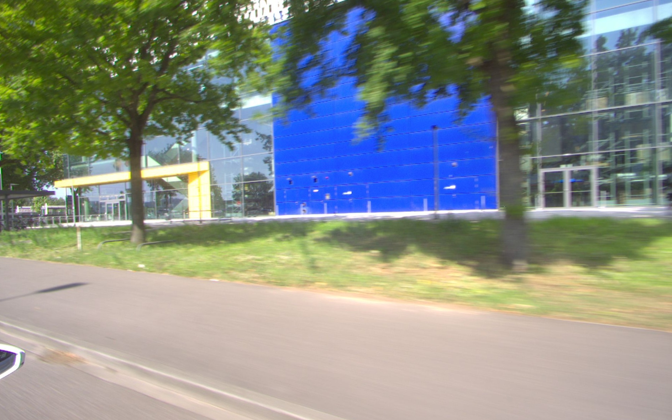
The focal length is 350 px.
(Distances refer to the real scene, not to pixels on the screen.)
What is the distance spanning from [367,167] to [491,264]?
18822mm

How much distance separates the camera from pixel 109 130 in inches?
517

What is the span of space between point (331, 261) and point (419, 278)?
6.92 ft

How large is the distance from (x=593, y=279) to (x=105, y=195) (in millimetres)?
48000

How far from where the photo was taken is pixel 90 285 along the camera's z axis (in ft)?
22.1

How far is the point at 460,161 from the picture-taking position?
73.6 feet

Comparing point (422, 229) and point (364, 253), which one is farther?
point (422, 229)

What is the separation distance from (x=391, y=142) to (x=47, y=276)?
20.5m

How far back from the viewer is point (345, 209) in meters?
26.1

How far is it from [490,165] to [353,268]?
56.7ft

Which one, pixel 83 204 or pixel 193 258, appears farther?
pixel 83 204

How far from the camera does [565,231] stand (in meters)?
9.58

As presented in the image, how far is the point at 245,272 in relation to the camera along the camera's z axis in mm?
7009

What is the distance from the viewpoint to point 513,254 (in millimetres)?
6610

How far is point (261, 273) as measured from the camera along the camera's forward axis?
666 centimetres

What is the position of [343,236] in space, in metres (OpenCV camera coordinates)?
(0.24, 0.87, 11.76)

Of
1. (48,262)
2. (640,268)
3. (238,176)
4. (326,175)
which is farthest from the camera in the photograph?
(238,176)

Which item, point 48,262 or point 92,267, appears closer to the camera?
point 92,267

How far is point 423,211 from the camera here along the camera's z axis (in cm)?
2357

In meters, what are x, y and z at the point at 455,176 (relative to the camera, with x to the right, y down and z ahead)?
(7.70, -2.10, 22.58)

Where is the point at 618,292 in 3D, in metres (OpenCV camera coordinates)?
(4.30, 1.21, 5.33)

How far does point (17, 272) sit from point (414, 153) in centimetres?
2079

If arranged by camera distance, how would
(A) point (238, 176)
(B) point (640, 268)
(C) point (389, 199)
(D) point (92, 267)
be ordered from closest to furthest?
(B) point (640, 268) → (D) point (92, 267) → (C) point (389, 199) → (A) point (238, 176)
